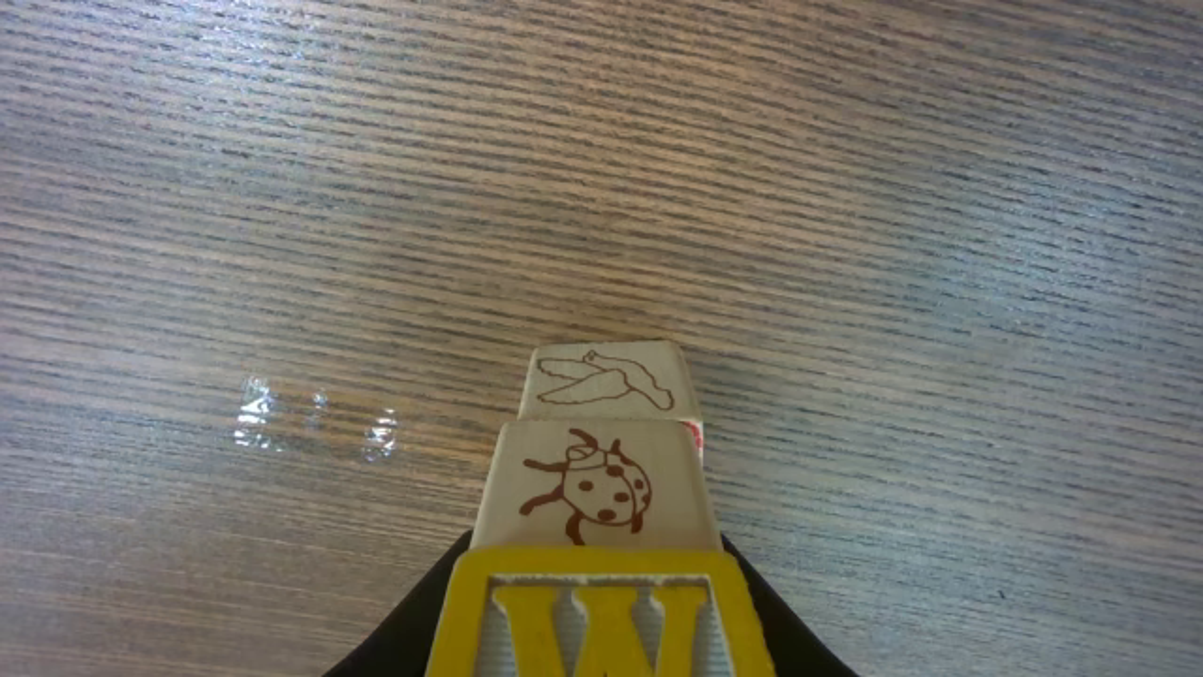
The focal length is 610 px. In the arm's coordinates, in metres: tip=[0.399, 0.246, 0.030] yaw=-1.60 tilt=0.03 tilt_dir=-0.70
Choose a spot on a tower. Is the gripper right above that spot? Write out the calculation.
Tower: pixel (602, 452)
Spot straight below the gripper: (592, 427)
Offset right in the image: about 0.001 m
Offset up in the image: about 0.022 m (as if seen from straight overhead; perspective puts the point's pixel below the landing spot)
Image right, in the arm's axes = (cos(yaw), sin(yaw)) = (cos(-1.60), sin(-1.60)) = (-0.029, -1.000)
Image up, in the arm's axes = (-sin(yaw), cos(yaw)) = (1.000, -0.029)
Move = offset right * image right + offset up * image up = 0.001 * (-0.029, -1.000) + 0.022 * (1.000, -0.029) = (0.022, -0.002) m
Goal = tip + move = (0.399, 0.246) + (0.022, -0.002) = (0.421, 0.244) m
Distance to move = sqrt(0.022^2 + (-0.002)^2) = 0.022 m
Lined up (within 0.02 m)? 0.022 >= 0.02, so no
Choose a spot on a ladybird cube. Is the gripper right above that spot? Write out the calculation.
Ladybird cube: pixel (600, 499)
Spot straight below the gripper: (592, 427)
Offset right in the image: about 0.000 m
Offset up in the image: about 0.022 m (as if seen from straight overhead; perspective puts the point's pixel below the landing spot)
Image right, in the arm's axes = (cos(yaw), sin(yaw)) = (cos(-1.60), sin(-1.60)) = (-0.029, -1.000)
Image up, in the arm's axes = (-sin(yaw), cos(yaw)) = (1.000, -0.029)
Move = offset right * image right + offset up * image up = 0.000 * (-0.029, -1.000) + 0.022 * (1.000, -0.029) = (0.022, -0.001) m
Goal = tip + move = (0.399, 0.246) + (0.022, -0.001) = (0.421, 0.245) m
Distance to move = sqrt(0.022^2 + (-0.001)^2) = 0.022 m
Lined up (within 0.02 m)? 0.022 >= 0.02, so no
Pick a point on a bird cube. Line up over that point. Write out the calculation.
Bird cube: pixel (606, 378)
Spot straight below the gripper: (592, 427)
Offset right in the image: about 0.002 m
Offset up in the image: about 0.021 m
Image right, in the arm's axes = (cos(yaw), sin(yaw)) = (cos(-1.60), sin(-1.60)) = (-0.029, -1.000)
Image up, in the arm's axes = (-sin(yaw), cos(yaw)) = (1.000, -0.029)
Move = offset right * image right + offset up * image up = 0.002 * (-0.029, -1.000) + 0.021 * (1.000, -0.029) = (0.021, -0.003) m
Goal = tip + move = (0.399, 0.246) + (0.021, -0.003) = (0.420, 0.243) m
Distance to move = sqrt(0.021^2 + (-0.003)^2) = 0.021 m
Lined up before moving (within 0.02 m)? 0.021 >= 0.02, so no
